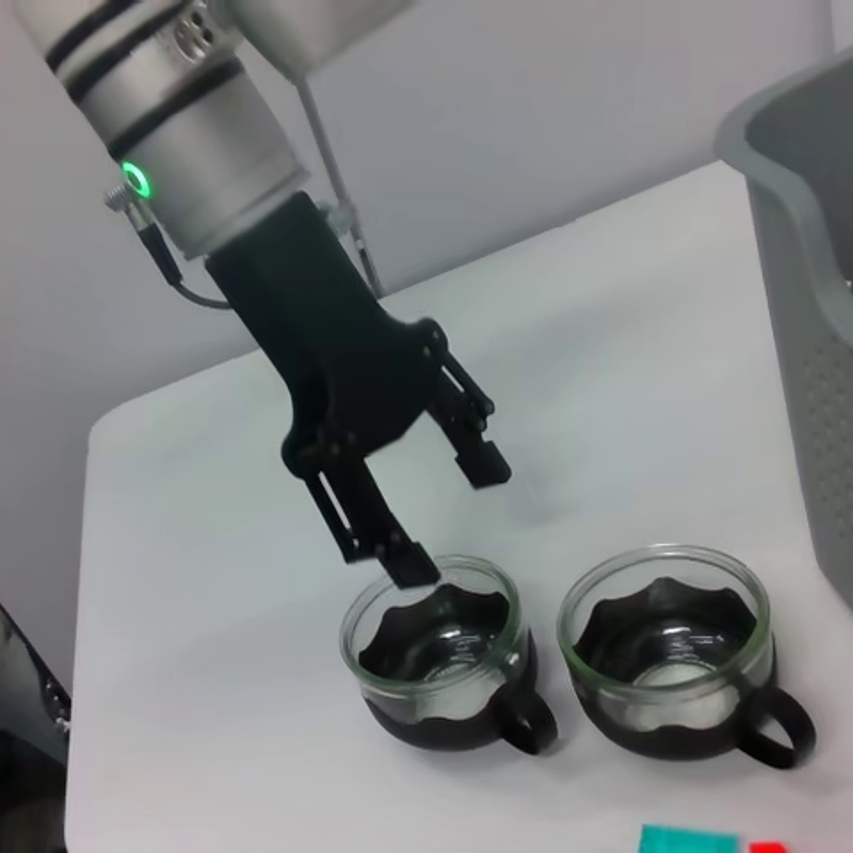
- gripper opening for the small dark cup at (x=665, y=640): 73 millimeters
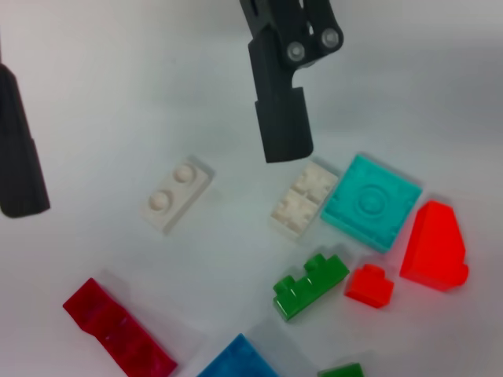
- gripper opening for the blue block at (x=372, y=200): 31 millimeters
